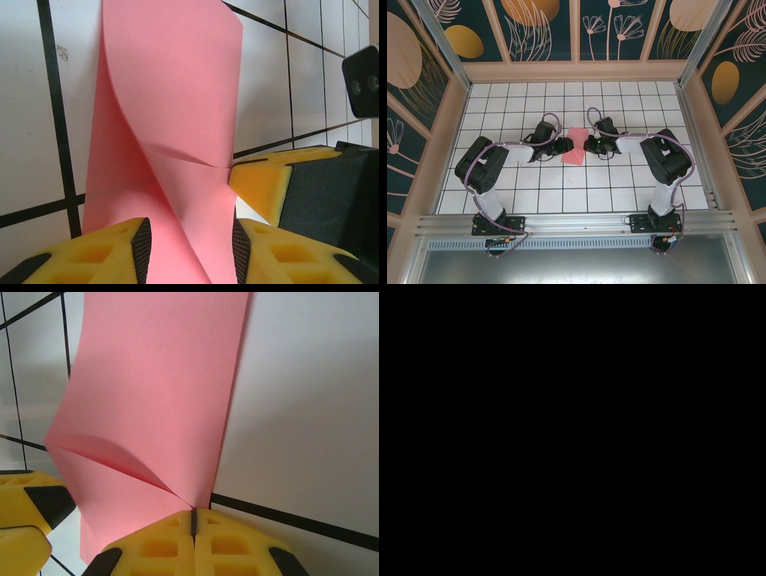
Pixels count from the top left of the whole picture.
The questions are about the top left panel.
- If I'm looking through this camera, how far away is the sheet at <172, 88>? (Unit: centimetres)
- It's 12.2 centimetres away.
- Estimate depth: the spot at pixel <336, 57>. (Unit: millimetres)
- It's 324 millimetres away.
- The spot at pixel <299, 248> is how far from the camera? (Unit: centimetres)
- Somewhere near 6.9 centimetres.
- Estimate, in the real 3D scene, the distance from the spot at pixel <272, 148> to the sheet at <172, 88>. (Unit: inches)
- They're about 4.5 inches apart.
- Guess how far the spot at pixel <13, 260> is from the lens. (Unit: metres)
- I'd say 0.077 metres.
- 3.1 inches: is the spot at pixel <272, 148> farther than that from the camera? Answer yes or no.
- yes
